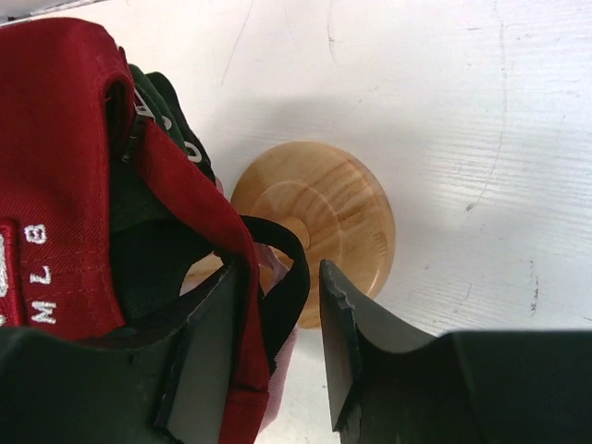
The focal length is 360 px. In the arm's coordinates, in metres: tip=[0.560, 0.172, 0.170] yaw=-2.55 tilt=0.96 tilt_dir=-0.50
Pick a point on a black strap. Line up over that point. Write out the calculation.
Black strap: at (268, 230)
Going straight down, the gripper lands at: (392, 239)
Offset right in the image ~ -0.019 m
Offset up in the image ~ 0.014 m
Image right, in the arm's axes = (cos(yaw), sin(yaw)) = (cos(-2.55), sin(-2.55)) = (-0.830, -0.558)
Image up, in the arm's axes = (-sin(yaw), cos(yaw)) = (0.558, -0.830)
Move = offset right * image right + offset up * image up = -0.019 * (-0.830, -0.558) + 0.014 * (0.558, -0.830) = (0.024, -0.001) m
Goal = tip + move = (0.560, 0.172) + (0.024, -0.001) = (0.584, 0.171) m
Length of the move = sqrt(0.024**2 + (-0.001)**2) = 0.024 m
Lined up already (within 0.02 m)? 0.024 >= 0.02, so no
